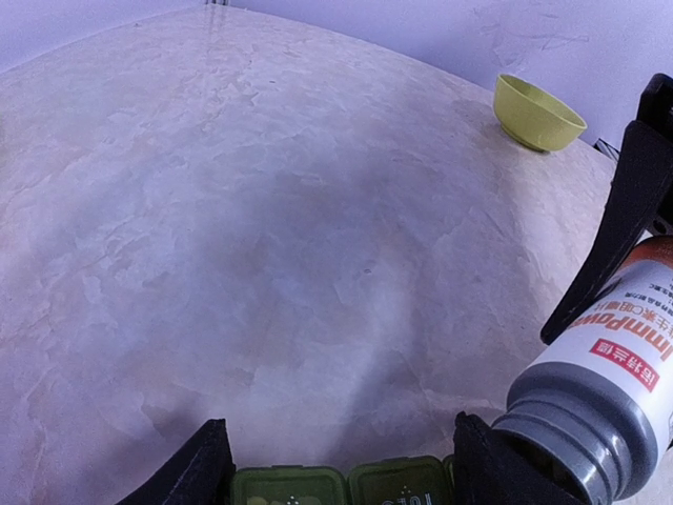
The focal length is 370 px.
(1) Which side should the gripper move toward to increase its distance from the lime-green bowl near 533,116?
[A] right
[B] left
Solution: B
(2) Tell me if the lime-green bowl near 533,116 is up or down from the bottle in this photo.
[A] up
[B] down
Solution: A
(3) Looking at this photo, which direction (right or left) should the gripper shift to avoid the bottle?
[A] right
[B] left
Solution: B
(4) Would a 0.6 m advance along the gripper axis move the fingertips beyond the level of the lime-green bowl near 533,116?
[A] Yes
[B] No
Solution: A
